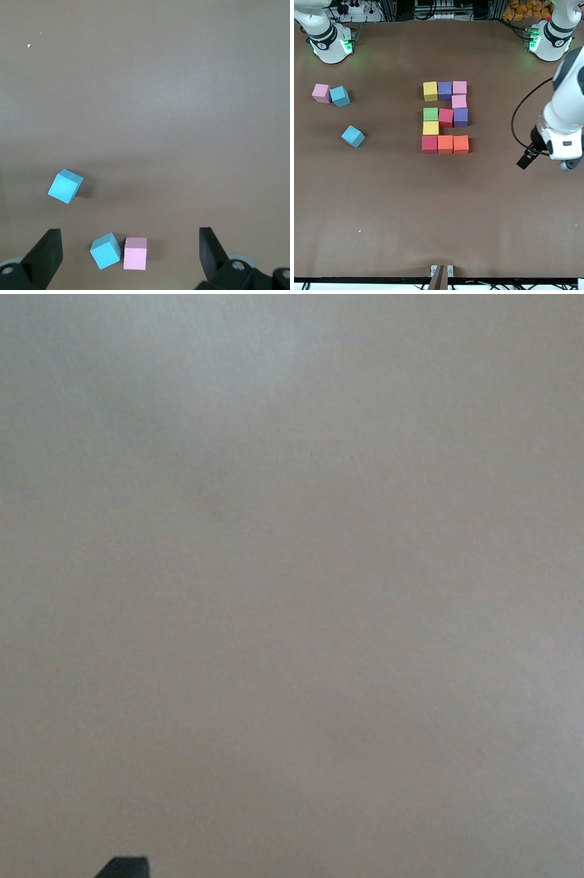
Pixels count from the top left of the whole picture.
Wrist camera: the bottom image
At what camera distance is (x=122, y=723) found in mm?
460

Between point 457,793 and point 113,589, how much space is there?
242 mm

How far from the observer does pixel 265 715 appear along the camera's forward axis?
45.2 cm

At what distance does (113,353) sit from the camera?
442mm

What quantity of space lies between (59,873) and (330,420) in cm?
32.0

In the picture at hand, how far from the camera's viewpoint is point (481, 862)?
45.0 cm

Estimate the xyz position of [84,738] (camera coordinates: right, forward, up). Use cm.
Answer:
(-12.2, 46.2, -9.2)

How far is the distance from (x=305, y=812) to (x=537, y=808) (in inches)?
5.77

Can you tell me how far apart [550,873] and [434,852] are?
7.8 cm

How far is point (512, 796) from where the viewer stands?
0.445 m

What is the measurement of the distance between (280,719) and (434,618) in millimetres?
112

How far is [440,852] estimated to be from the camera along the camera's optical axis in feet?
1.481

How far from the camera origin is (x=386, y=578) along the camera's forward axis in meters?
0.440

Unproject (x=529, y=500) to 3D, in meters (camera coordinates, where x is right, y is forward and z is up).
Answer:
(0.142, 0.429, 0.052)

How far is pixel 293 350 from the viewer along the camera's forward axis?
1.423 feet

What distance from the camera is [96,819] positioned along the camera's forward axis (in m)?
0.466

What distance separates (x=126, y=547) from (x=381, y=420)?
0.544 feet

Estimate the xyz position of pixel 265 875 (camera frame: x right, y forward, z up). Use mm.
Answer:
(-16, 461, -181)
